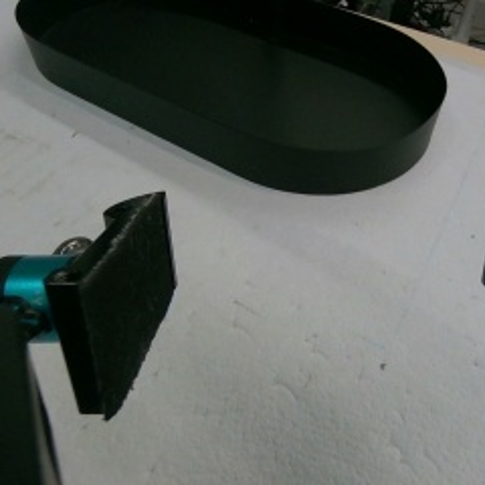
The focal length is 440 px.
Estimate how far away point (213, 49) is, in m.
0.325
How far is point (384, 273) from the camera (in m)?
0.202
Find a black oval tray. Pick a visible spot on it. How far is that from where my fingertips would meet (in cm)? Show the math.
Where the fingertips would meet: pixel (329, 267), depth ~ 11.2 cm
Black oval tray: pixel (283, 85), depth ~ 29.8 cm
Forward = object depth - fingertip depth = 29.8 - 11.2 = 18.6 cm
Right of the fingertips ~ -1.6 cm
Down from the fingertips ~ -11.2 cm
Total distance = sqrt(forward**2 + right**2 + down**2) = sqrt(18.6**2 + (-1.6)**2 + (-11.2)**2) = 21.8 cm
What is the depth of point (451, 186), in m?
0.242
